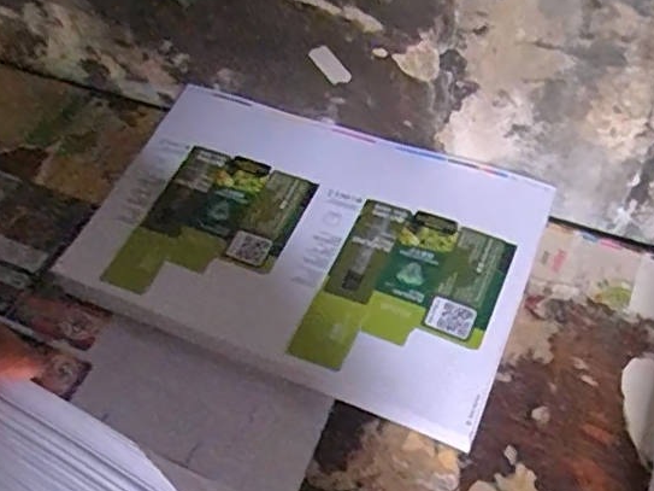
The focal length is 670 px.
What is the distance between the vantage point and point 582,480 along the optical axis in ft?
1.654

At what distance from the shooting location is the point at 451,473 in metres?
0.513

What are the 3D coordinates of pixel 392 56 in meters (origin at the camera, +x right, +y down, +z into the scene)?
(0.055, -0.159, 0.571)

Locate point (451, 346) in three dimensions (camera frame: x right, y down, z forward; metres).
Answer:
(0.098, 0.080, 0.533)

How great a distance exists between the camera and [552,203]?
62.8 centimetres

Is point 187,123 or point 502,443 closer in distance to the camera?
point 502,443

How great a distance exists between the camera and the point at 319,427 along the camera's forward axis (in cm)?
53.4

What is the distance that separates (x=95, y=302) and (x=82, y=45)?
0.303 meters

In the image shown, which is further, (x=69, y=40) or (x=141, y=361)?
(x=69, y=40)

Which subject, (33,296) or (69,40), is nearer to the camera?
(33,296)

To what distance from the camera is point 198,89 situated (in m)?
0.698

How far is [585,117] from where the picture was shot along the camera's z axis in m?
0.542

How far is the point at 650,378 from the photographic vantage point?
540 millimetres

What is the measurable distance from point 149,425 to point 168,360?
0.178 ft

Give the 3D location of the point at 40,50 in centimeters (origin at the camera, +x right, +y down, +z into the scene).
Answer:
(-33.4, -22.7, 78.4)

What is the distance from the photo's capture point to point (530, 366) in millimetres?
555

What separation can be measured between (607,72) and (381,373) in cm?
28.1

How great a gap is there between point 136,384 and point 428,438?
0.246 m

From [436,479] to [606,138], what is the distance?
30.2 centimetres

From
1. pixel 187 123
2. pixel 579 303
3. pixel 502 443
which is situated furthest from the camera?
pixel 187 123

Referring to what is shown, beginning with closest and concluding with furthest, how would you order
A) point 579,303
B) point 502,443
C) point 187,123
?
point 502,443 < point 579,303 < point 187,123

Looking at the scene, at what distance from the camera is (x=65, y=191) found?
71.8cm

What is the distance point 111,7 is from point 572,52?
431mm
